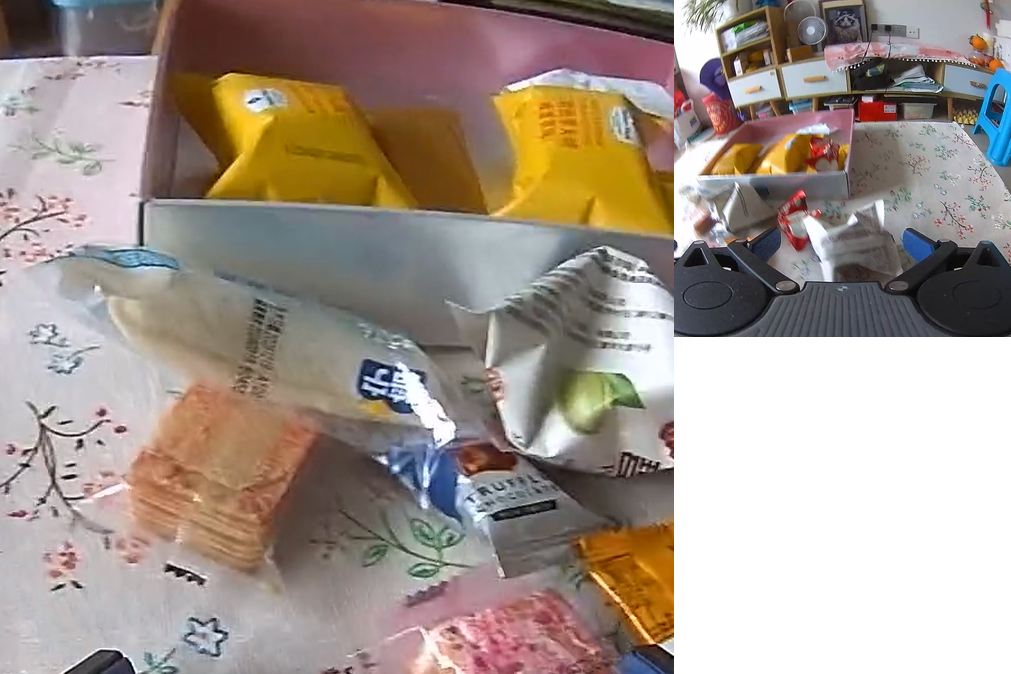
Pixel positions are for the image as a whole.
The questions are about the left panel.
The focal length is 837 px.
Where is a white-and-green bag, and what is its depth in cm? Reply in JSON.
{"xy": [604, 370], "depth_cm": 18.6}
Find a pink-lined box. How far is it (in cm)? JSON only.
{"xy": [380, 247], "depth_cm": 21.6}
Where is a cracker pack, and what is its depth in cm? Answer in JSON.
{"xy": [219, 471], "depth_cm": 18.2}
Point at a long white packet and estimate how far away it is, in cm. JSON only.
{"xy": [268, 348], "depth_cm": 18.7}
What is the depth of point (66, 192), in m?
0.28
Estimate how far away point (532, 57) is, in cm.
36.8
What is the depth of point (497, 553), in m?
0.18
